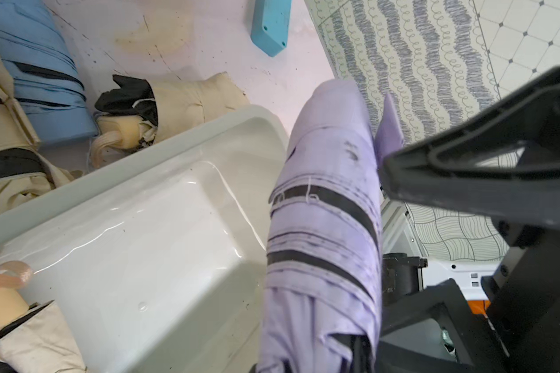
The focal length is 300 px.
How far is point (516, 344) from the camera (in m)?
0.143
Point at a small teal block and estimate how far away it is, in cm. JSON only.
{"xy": [271, 14], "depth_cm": 46.7}
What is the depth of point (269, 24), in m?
0.461
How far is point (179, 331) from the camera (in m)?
0.321
